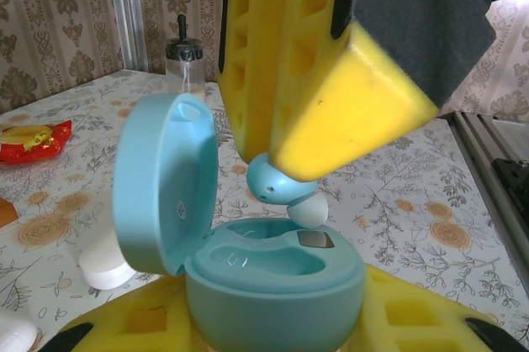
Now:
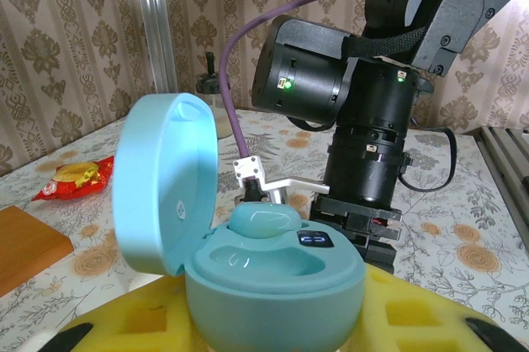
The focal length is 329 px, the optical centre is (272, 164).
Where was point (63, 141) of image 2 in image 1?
[13, 104]
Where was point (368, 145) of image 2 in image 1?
moved
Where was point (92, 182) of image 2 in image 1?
[44, 146]
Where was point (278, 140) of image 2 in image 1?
hidden
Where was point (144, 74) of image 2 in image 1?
[109, 38]
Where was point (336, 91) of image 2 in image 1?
moved
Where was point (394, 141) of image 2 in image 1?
moved
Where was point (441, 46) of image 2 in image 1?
moved
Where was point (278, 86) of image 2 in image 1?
moved
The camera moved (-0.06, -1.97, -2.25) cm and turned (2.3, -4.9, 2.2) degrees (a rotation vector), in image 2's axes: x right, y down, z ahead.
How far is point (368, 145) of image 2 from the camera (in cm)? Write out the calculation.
Same point in image 1: it moved, so can't triangulate
Estimated depth ≈ 23.8 cm
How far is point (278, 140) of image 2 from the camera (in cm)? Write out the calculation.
Same point in image 1: hidden, so can't triangulate
Estimated depth ≈ 60.2 cm
